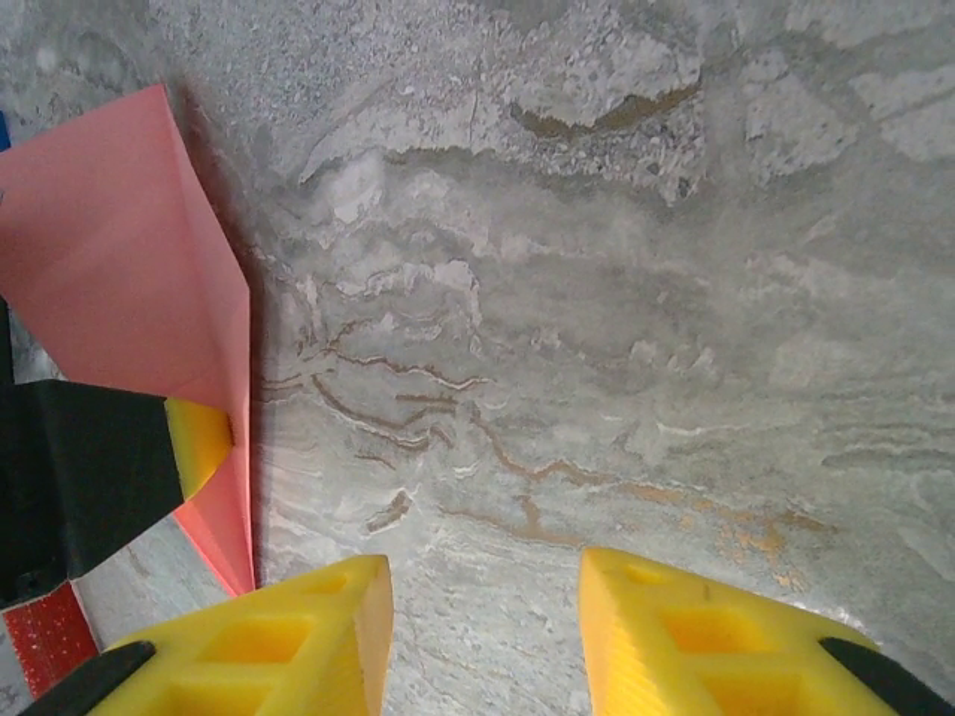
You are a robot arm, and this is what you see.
How big is the gap between the gripper tips and the plane seen at (x=121, y=254)?
Answer: 22 cm
